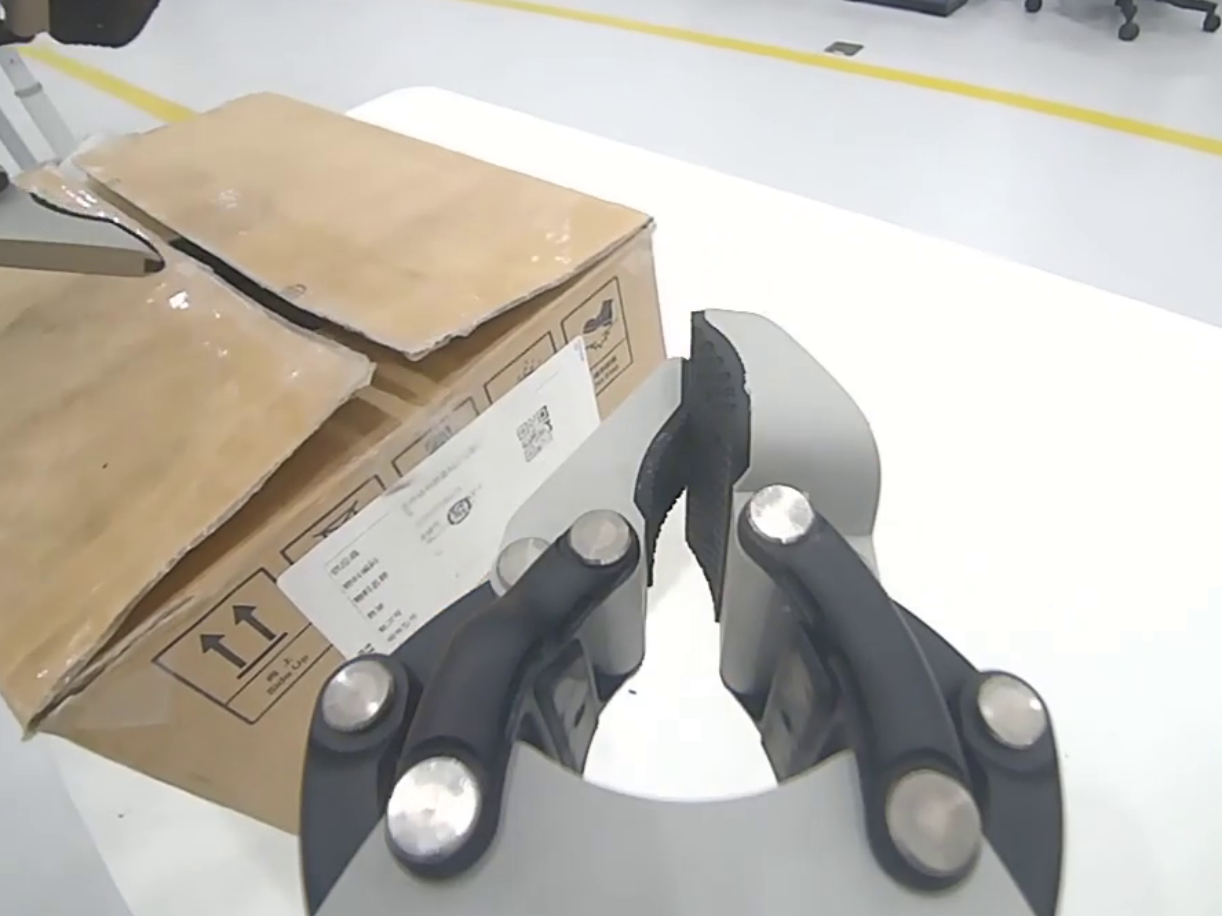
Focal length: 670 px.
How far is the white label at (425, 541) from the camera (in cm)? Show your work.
Actual span ~ 12.5 cm
Endpoints: (319, 629), (595, 403)
Apparent span = sqrt((595 - 319)**2 + (629 - 403)**2) = 357 px
Depth = focal length * actual span / apparent span = 670 * 12.5 / 357 = 23.5 cm
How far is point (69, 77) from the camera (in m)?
2.726
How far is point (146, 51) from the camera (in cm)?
288.6
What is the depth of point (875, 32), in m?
2.465
